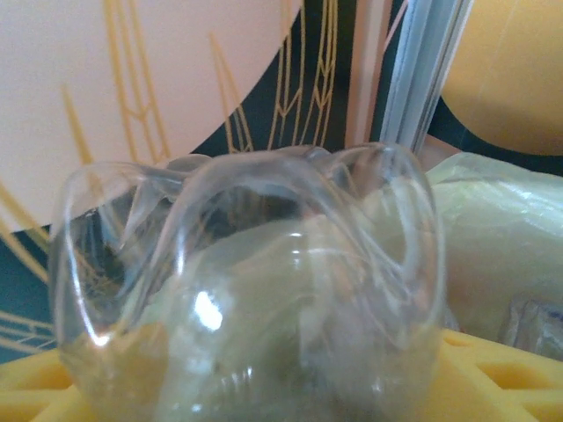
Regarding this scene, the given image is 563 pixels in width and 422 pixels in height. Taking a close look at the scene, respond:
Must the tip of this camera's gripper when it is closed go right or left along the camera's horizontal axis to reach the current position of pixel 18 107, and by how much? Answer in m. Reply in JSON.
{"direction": "left", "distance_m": 0.094}

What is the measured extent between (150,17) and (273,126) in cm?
11.2

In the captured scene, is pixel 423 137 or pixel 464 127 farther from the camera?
pixel 423 137

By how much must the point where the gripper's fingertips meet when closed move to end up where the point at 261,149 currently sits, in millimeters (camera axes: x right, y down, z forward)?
(-14, -79, 150)

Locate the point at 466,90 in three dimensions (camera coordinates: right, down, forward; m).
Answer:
(0.179, -0.118, 0.330)

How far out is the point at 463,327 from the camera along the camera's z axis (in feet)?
0.627

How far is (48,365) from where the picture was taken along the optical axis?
7.0cm

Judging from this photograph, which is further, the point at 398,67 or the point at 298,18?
the point at 398,67

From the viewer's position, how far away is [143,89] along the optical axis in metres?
0.153

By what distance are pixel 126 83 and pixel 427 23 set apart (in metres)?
0.255

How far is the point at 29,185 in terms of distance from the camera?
14.0cm

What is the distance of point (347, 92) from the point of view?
0.286m

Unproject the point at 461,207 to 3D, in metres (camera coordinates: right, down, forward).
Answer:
(0.071, -0.002, 0.136)

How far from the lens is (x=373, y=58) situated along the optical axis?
0.934 ft

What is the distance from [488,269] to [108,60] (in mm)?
184

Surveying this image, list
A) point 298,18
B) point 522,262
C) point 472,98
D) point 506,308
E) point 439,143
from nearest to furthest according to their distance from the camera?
point 522,262
point 506,308
point 298,18
point 472,98
point 439,143

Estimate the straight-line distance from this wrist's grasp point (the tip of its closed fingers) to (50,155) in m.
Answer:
0.119

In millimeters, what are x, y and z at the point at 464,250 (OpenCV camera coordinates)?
(81, 16, 151)

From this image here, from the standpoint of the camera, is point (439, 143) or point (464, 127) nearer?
point (464, 127)

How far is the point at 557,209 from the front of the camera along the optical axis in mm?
126

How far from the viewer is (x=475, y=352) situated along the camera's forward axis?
73mm

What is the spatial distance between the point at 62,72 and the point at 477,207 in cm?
16.4

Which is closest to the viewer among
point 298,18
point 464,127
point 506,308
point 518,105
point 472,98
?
point 506,308

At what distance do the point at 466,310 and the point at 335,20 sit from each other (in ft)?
0.629

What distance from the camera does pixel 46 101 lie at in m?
0.127

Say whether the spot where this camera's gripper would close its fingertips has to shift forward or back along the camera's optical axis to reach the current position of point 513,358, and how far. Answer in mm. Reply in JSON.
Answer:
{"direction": "back", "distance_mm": 23}

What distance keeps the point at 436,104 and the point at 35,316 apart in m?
0.383
